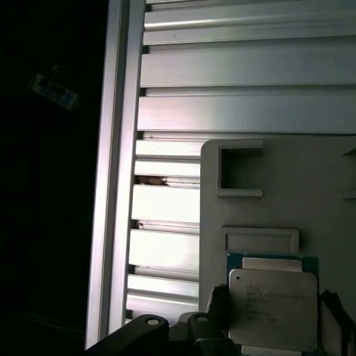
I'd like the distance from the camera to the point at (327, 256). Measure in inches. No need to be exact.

The camera is 9 inches from the point at (327, 256).

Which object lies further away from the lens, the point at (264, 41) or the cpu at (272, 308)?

The more distant is the point at (264, 41).

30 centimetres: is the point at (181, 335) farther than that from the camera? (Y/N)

N

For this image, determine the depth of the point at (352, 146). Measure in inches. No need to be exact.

Around 8 inches.

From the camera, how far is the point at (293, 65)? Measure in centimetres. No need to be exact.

Maybe 24 centimetres.

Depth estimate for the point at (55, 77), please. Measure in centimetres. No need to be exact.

The point at (55, 77) sits about 113 centimetres away.

